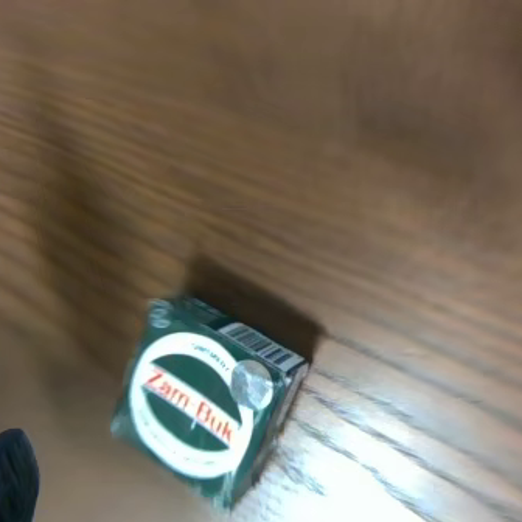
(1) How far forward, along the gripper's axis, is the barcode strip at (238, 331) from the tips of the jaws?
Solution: The approach depth from the fingertips to the barcode strip at (238, 331) is about 0.098 m.
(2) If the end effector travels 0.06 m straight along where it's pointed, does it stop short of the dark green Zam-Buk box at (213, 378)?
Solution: Yes
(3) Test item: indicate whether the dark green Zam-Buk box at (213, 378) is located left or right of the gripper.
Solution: The side of the gripper that the dark green Zam-Buk box at (213, 378) is on is the left.
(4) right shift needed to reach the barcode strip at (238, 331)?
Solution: No
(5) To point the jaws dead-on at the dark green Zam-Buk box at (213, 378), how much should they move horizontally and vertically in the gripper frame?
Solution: To center the dark green Zam-Buk box at (213, 378) on the tool axis, the gripper moves 0.025 m to the left and 0.042 m down.
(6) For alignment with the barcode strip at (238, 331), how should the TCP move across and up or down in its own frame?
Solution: In the gripper's own frame, pointing the fingers straight at the barcode strip at (238, 331) calls for a shift of 0.017 m to the left and 0.029 m down.
